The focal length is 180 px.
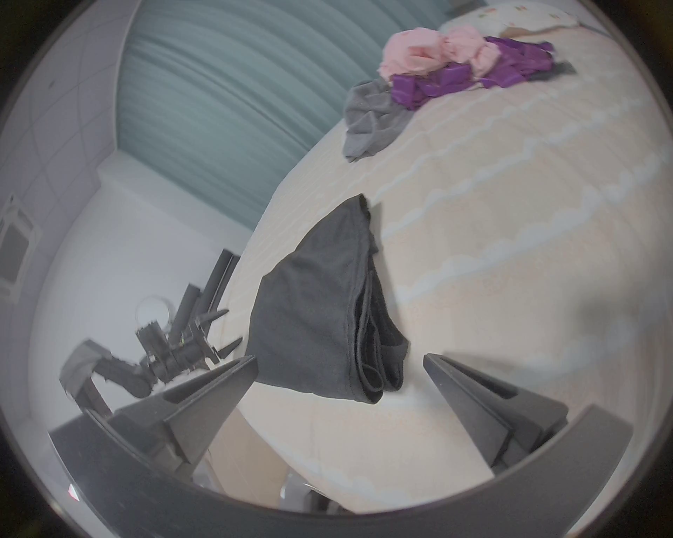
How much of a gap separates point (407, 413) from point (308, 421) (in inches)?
4.17

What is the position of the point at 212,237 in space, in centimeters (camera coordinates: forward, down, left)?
(217.7, -43.8, 168.9)

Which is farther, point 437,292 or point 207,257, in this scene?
point 207,257

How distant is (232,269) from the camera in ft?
7.597

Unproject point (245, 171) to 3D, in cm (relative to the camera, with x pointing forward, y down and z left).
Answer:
(169.8, -106.2, 97.9)

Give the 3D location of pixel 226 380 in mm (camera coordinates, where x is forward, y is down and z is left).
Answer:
(62, 47, 46)

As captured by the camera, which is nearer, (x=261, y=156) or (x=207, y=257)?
(x=261, y=156)

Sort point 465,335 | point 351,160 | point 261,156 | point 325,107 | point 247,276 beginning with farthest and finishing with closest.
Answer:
point 261,156, point 325,107, point 247,276, point 351,160, point 465,335

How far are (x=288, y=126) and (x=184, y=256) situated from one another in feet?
7.167

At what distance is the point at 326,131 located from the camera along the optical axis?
4.229 feet

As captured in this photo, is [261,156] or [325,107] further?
[261,156]

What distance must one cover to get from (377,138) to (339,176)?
124 mm

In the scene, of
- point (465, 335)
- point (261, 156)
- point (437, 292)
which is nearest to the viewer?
point (465, 335)

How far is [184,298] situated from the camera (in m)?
1.834

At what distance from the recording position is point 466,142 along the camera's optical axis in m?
0.148

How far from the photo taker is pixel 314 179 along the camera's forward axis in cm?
55.5

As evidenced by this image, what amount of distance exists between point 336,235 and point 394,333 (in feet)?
0.455

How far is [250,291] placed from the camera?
1.641ft

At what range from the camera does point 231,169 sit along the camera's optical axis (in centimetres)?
168.5

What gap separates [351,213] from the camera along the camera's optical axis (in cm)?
21.9

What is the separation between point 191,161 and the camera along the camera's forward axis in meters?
1.574

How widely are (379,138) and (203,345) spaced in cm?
53.8

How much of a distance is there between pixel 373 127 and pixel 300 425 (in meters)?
0.443
